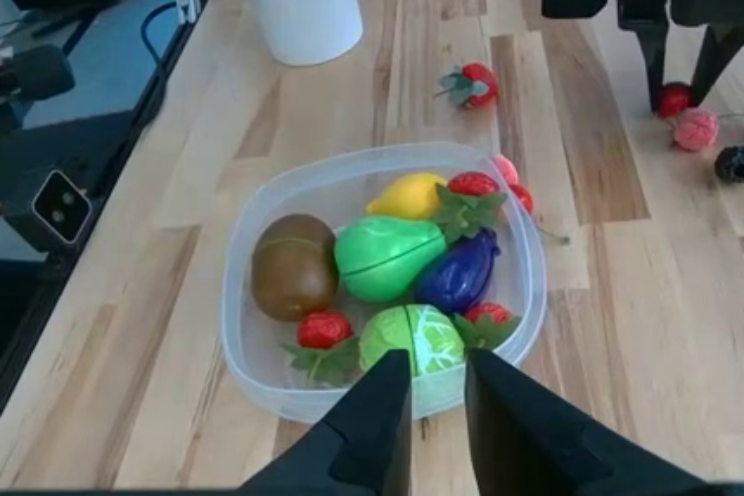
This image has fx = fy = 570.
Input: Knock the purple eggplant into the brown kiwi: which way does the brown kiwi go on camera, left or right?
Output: Left
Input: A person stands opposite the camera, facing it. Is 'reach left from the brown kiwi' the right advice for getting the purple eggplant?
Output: Yes
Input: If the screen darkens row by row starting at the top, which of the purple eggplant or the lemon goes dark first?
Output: The lemon
